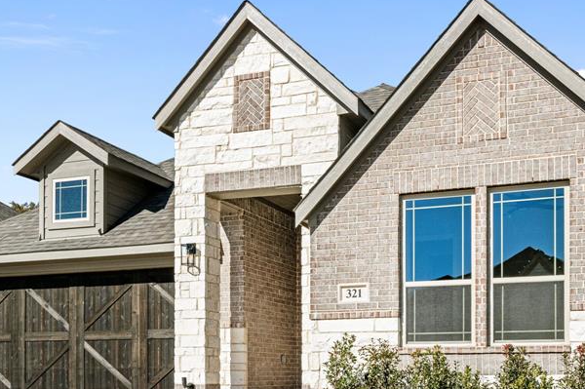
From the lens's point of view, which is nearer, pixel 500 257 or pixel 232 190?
pixel 500 257

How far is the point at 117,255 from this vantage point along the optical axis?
1895 cm

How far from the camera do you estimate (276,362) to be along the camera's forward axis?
20124 mm

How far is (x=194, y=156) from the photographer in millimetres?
17972

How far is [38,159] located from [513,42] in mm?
11001

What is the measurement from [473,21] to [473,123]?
1.54 metres

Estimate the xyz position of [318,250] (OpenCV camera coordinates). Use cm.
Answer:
(41, 89, 1489)

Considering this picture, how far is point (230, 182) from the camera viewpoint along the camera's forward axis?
1757 centimetres

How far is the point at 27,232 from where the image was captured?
21194 millimetres

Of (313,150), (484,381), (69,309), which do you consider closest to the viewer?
(484,381)

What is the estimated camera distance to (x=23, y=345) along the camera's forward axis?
20394mm

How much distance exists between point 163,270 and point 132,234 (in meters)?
1.01

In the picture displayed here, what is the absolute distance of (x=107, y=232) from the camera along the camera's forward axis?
1979 centimetres

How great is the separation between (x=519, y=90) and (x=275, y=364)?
8830mm

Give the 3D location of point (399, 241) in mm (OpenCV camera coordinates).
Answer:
(1657, 726, 14473)

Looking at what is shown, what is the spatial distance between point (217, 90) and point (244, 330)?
15.7 ft

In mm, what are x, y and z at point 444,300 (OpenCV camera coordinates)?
(2305, 1615, 14160)

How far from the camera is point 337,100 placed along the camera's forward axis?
16.8m

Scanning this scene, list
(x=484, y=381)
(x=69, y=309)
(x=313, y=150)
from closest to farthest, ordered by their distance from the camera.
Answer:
1. (x=484, y=381)
2. (x=313, y=150)
3. (x=69, y=309)

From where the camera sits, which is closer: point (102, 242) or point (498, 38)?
point (498, 38)

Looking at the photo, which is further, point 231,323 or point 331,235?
point 231,323

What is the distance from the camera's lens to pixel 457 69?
47.2 ft

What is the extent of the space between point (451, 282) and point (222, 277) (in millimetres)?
5972
